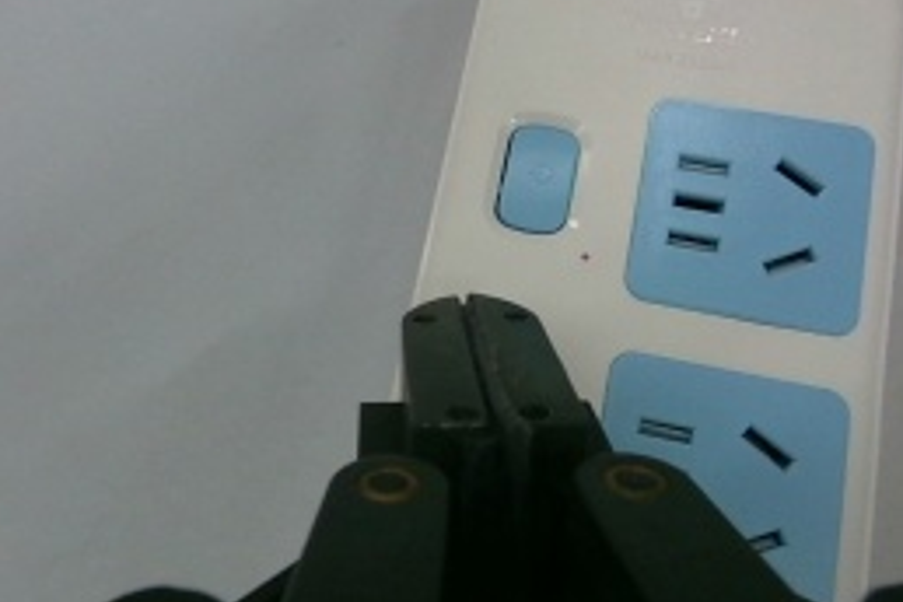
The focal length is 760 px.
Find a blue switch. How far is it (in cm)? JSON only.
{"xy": [537, 176], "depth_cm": 12.2}
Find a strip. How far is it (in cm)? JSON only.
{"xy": [715, 47], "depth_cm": 12.4}
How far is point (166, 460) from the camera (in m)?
0.146
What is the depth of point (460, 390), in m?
0.082
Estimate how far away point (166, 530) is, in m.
0.143
